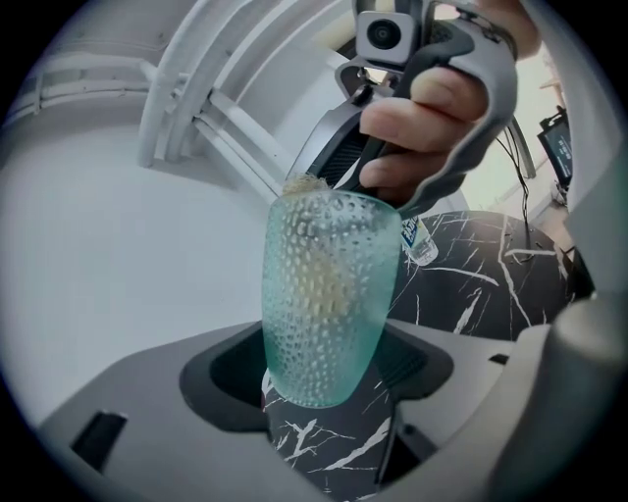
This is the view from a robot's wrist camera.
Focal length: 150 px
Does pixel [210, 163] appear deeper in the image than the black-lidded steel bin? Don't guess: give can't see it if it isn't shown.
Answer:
can't see it
Locate a tan sponge with one point. Don't guess: give can't see it if it isn't shown.
Answer:
[320, 280]
